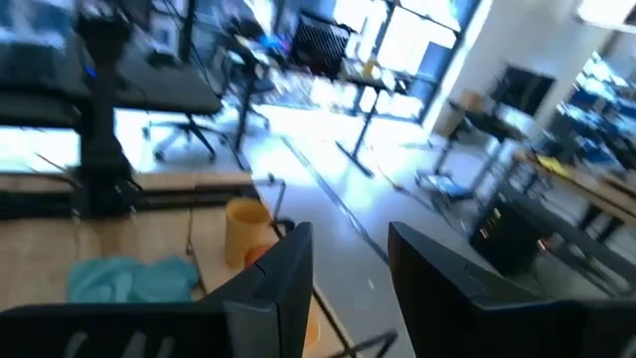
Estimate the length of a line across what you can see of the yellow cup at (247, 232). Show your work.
Physical span ≈ 7.2 cm
Edges: (226, 232), (263, 233)
Apparent span = sqrt((263 - 226)^2 + (233 - 232)^2) = 37 px
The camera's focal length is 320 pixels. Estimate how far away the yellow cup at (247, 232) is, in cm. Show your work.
Depth = focal length * physical span / apparent span = 320 * 7.2 / 37 = 62.3 cm
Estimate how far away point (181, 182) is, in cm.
89.6
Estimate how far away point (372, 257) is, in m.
2.334
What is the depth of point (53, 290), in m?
0.545
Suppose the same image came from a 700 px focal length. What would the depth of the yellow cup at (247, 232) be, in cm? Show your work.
Depth = focal length * physical span / apparent span = 700 * 7.2 / 37 = 136.2 cm
